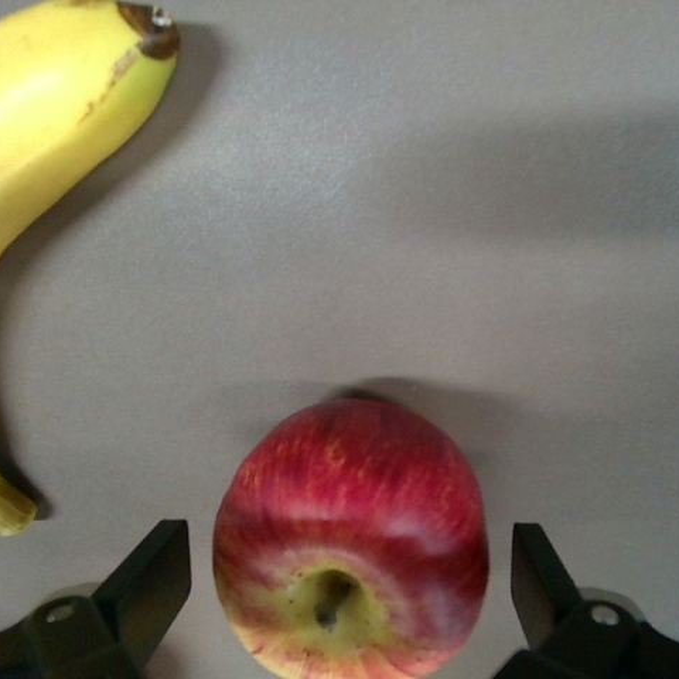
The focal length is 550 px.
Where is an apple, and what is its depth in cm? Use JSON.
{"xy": [350, 538], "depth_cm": 12.2}
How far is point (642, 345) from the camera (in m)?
0.162
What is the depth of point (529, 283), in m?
0.161
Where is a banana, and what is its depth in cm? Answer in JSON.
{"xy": [48, 91], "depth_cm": 13.3}
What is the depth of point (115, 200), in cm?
17.3
